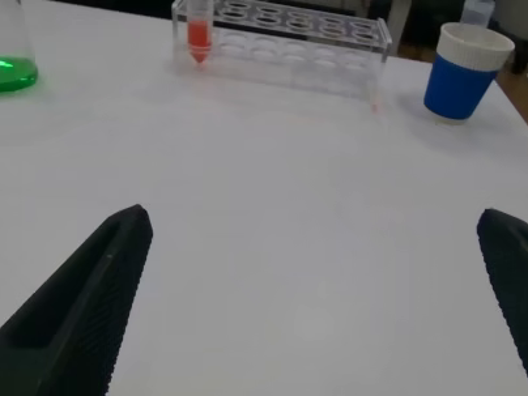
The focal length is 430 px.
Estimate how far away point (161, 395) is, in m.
0.227
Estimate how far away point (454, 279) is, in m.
0.320
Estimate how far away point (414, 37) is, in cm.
290.7
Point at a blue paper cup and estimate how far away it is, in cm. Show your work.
Pixel: (473, 50)
Edges: (434, 65), (492, 80)
Size in the image = sqrt((492 - 434)**2 + (80 - 65)**2) = 60 px
Physical size ~ 6.4 cm
Depth = focal length * physical size / size in the image = 430 * 6.4 / 60 = 45.9 cm
